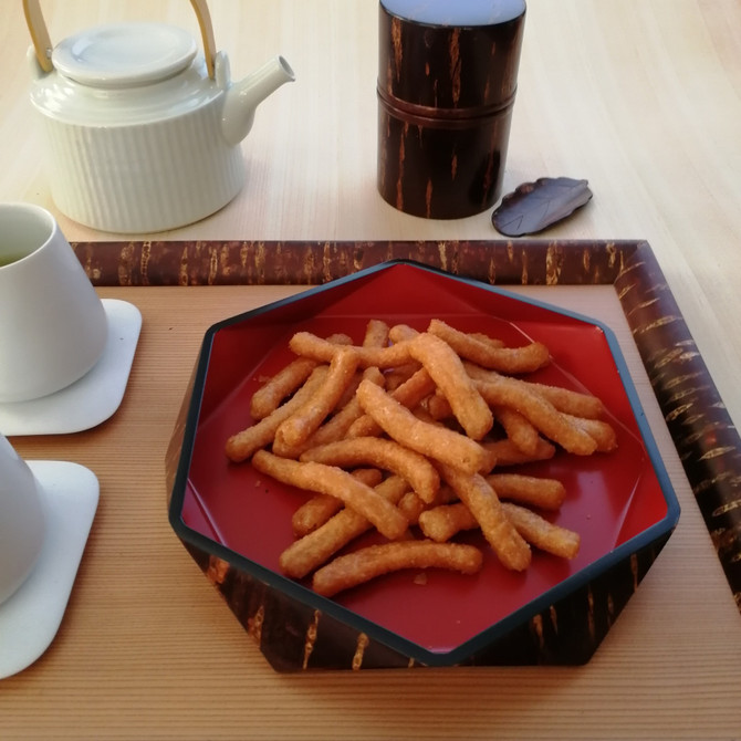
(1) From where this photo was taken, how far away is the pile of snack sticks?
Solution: 44 centimeters.
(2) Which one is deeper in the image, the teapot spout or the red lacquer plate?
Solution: The teapot spout.
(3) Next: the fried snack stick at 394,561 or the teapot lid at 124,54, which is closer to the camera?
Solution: The fried snack stick.
